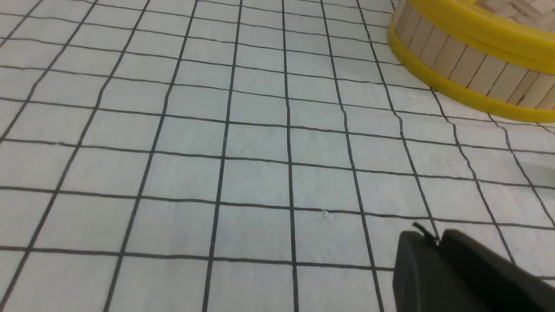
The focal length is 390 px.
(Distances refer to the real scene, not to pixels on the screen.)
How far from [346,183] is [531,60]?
0.197 meters

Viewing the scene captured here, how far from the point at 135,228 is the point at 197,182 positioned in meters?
0.048

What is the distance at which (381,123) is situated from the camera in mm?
329

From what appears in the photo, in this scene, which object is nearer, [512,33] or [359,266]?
[359,266]

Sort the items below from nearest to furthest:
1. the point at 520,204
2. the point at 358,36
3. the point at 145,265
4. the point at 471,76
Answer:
the point at 145,265
the point at 520,204
the point at 471,76
the point at 358,36

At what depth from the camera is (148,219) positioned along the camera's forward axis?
23.1 centimetres

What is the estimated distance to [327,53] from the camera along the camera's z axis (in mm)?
396

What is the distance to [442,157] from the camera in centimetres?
31.1

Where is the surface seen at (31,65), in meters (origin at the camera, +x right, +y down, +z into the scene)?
(-0.197, -0.076, 0.311)

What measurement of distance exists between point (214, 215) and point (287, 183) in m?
0.055

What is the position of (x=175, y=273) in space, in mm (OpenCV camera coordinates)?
(-56, 60, 210)

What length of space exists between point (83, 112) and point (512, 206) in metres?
0.318

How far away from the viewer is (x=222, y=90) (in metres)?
0.326

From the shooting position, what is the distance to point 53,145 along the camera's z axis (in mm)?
258

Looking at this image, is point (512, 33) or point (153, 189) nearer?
point (153, 189)

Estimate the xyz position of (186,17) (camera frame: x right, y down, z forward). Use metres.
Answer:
(-0.095, -0.146, 0.401)

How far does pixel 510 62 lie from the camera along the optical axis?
33.4 cm

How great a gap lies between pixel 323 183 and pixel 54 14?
0.987 feet

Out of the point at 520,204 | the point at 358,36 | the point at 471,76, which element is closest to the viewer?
the point at 520,204

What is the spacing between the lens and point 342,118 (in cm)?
32.5

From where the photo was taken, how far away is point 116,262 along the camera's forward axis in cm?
20.9

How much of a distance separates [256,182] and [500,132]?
0.231 meters

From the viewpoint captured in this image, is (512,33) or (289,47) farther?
(289,47)
